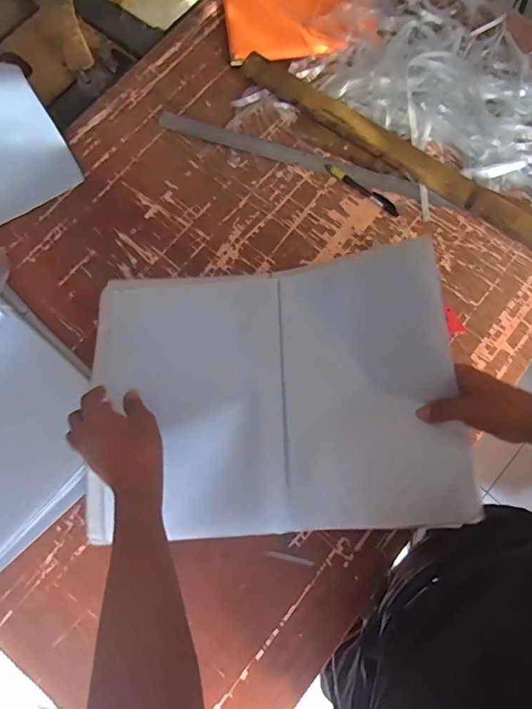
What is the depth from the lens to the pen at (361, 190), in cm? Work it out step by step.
Edges: (324, 164), (398, 213)
True span across the line of sight: about 13.4 cm
Span in the image = sqrt((398 - 324)^2 + (213 - 164)^2) = 89 px
Focal length: about 470 px
Depth = focal length * true span / span in the image = 470 * 13.4 / 89 = 70.8 cm
